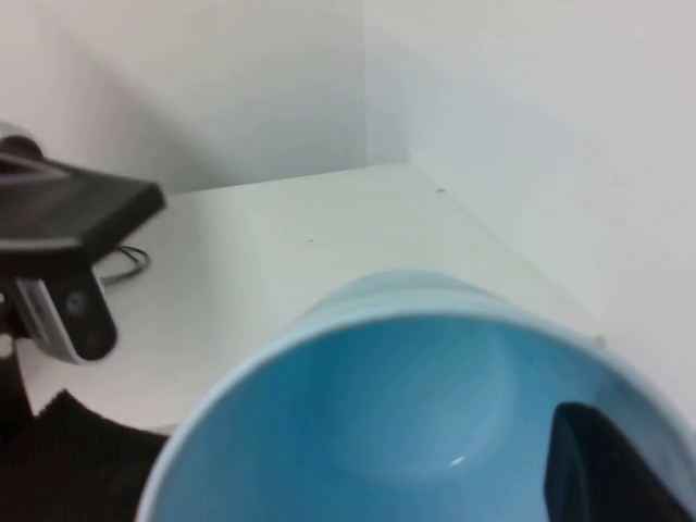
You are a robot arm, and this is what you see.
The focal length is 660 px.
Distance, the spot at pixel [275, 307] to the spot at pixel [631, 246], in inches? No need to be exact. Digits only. 13
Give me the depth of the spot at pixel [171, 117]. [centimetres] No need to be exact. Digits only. 95
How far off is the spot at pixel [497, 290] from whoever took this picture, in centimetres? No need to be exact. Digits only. 65
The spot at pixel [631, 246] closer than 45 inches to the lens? Yes
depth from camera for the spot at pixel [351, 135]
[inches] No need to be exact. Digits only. 41
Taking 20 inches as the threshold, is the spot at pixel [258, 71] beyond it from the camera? Yes
